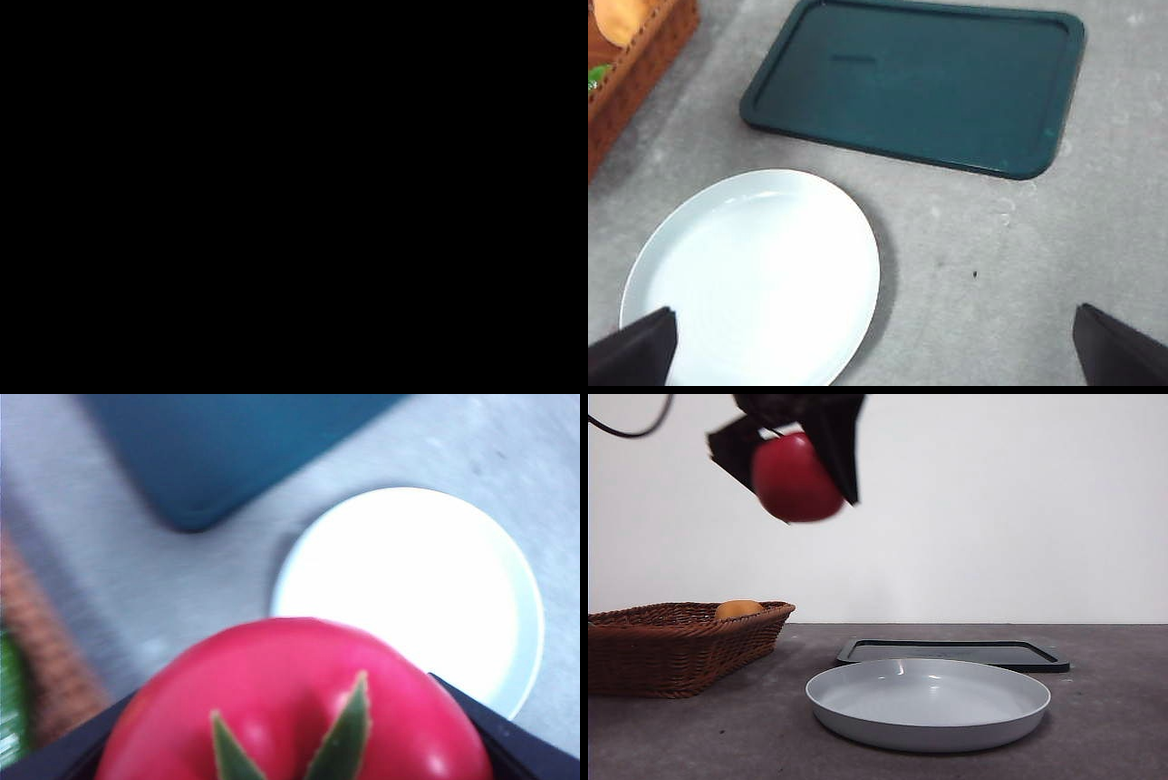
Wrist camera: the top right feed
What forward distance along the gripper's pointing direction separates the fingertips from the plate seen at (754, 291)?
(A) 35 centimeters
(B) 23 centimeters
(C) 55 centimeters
(B)
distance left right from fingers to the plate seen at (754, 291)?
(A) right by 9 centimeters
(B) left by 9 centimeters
(B)
